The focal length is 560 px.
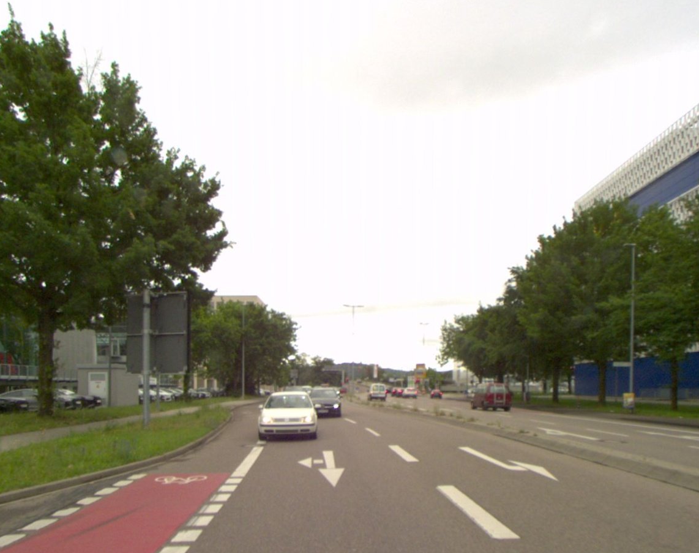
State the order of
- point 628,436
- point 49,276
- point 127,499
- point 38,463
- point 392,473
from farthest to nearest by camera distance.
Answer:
point 49,276
point 628,436
point 38,463
point 392,473
point 127,499

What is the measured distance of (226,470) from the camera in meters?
10.8

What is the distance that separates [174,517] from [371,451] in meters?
7.18

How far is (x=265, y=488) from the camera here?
8.82 m

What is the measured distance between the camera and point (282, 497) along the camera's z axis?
26.4 ft

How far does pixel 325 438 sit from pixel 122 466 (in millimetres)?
7381

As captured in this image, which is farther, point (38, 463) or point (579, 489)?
point (38, 463)

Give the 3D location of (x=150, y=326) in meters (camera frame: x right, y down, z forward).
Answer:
(-6.67, 1.70, 18.41)

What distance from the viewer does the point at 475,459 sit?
38.0 ft

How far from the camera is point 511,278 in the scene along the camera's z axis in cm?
5466

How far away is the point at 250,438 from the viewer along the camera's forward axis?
17387 mm

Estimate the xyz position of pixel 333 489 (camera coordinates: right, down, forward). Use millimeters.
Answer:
(-261, 3452, 8606)

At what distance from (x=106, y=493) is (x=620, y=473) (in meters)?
8.77

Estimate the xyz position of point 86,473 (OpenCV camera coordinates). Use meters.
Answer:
(-4.94, 3.63, 9.74)

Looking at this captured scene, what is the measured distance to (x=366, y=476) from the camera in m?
9.85

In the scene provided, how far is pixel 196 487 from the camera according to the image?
909 centimetres

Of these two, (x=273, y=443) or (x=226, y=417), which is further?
(x=226, y=417)

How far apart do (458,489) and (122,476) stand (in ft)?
20.7

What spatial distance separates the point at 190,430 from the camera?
18.5 metres

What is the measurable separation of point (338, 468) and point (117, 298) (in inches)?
570

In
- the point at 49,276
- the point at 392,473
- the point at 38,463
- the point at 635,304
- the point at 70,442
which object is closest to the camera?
the point at 392,473

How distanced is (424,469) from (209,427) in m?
11.8

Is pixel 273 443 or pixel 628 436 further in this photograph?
pixel 628 436
